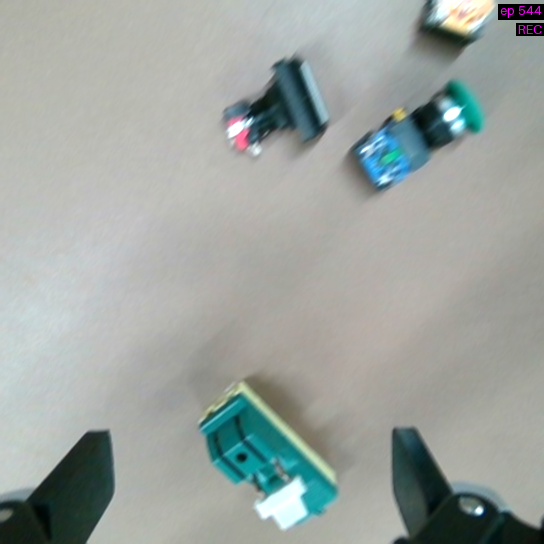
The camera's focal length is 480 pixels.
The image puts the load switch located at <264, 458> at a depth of 14 inches.
